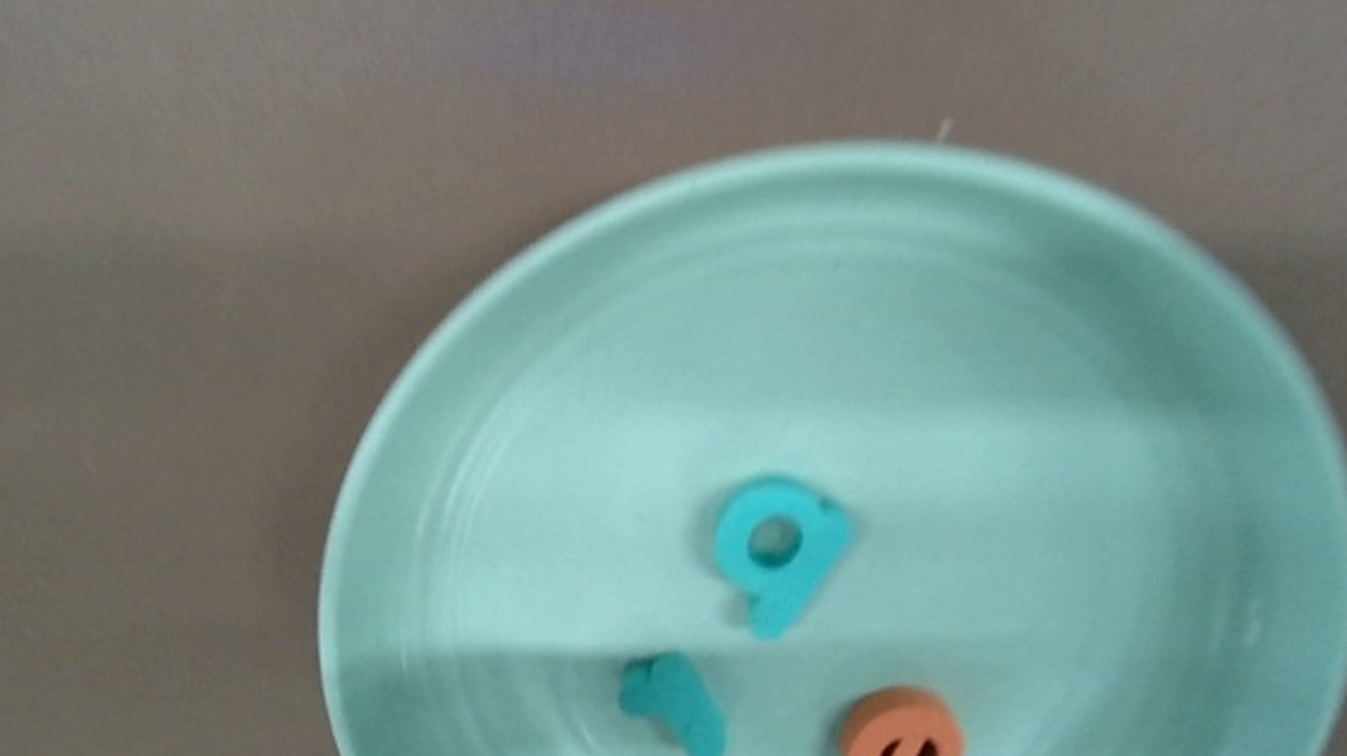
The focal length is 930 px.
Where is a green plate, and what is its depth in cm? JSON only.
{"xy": [1154, 376], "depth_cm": 17.4}
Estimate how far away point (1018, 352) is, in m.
0.177
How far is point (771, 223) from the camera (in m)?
0.163
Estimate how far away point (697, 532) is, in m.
0.193
